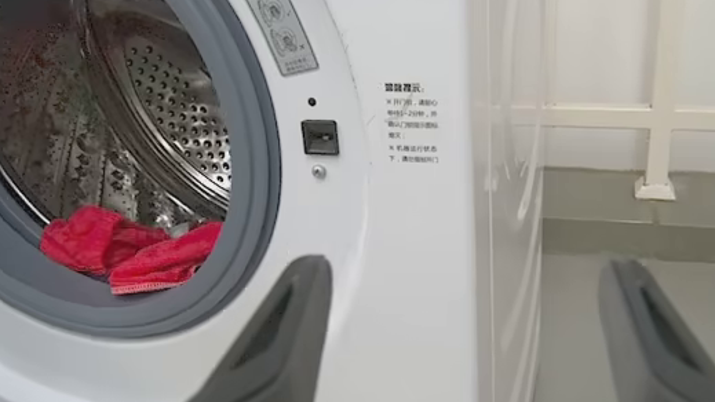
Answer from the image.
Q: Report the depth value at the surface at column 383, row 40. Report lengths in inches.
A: 13.6 inches.
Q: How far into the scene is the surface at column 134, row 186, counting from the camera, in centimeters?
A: 79.8 centimeters.
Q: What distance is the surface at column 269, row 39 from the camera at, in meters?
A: 0.387 meters.
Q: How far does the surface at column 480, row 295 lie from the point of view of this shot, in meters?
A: 0.399 meters.
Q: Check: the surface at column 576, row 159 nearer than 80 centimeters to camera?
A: No.
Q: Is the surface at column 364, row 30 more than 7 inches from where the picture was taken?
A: Yes.
